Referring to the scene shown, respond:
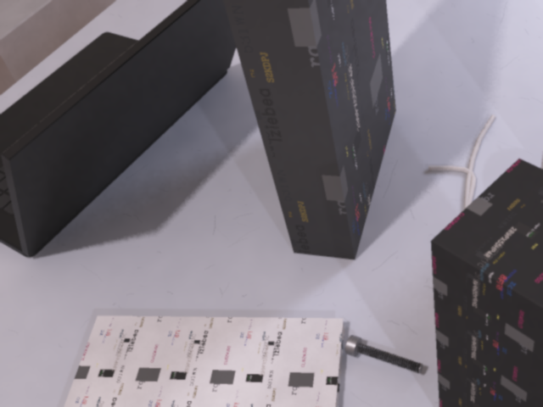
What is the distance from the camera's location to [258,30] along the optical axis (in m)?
0.433

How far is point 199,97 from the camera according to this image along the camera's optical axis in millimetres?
781

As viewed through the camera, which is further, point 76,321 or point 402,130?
point 402,130

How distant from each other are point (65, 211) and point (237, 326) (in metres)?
0.221

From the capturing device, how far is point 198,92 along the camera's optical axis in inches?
30.25

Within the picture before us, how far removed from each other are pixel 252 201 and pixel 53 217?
18.6cm

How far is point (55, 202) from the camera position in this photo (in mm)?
617

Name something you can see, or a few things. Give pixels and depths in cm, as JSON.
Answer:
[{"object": "laptop", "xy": [103, 118], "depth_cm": 57.8}]

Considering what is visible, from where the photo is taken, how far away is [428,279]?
55.5 centimetres

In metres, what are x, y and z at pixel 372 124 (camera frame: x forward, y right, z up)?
(0.600, 0.088, 0.070)

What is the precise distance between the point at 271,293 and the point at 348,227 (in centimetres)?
8.7

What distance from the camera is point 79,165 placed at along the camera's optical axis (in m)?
0.606

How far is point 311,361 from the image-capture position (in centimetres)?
51.2

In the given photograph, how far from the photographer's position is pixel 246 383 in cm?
51.0

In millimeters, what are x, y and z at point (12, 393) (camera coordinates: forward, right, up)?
(560, -212, -155)

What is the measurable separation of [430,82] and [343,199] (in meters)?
0.258

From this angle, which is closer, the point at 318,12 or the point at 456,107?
the point at 318,12

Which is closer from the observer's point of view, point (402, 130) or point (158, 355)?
point (158, 355)
